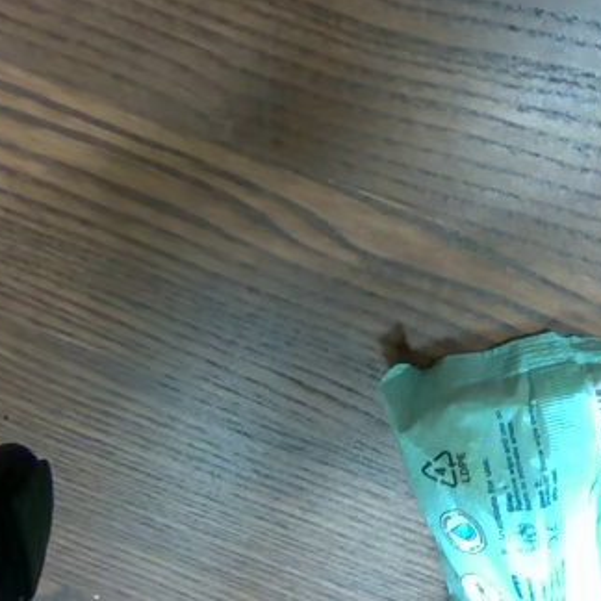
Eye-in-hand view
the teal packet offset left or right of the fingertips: right: 2.0 inches
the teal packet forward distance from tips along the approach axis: 1.7 inches
